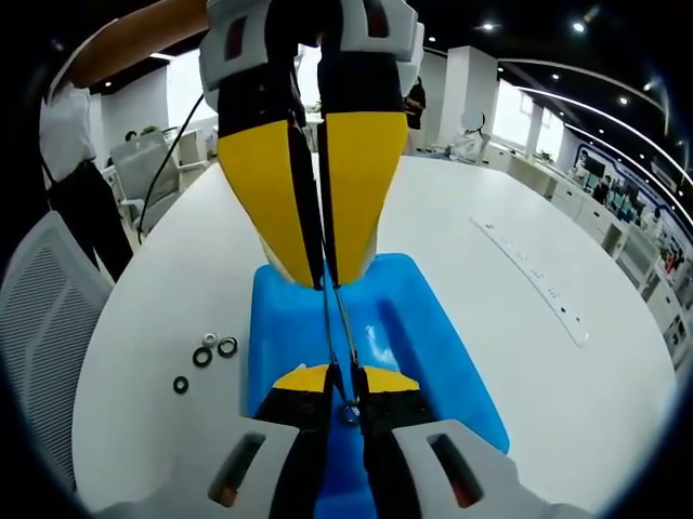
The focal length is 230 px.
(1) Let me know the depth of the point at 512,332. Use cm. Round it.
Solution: roughly 18 cm
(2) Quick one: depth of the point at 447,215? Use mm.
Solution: roughly 368 mm
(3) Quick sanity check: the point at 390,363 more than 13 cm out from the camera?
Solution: yes
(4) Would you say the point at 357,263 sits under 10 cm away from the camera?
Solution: yes
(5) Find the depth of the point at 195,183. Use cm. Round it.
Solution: roughly 47 cm
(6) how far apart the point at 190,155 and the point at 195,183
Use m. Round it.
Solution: roughly 3.81 m
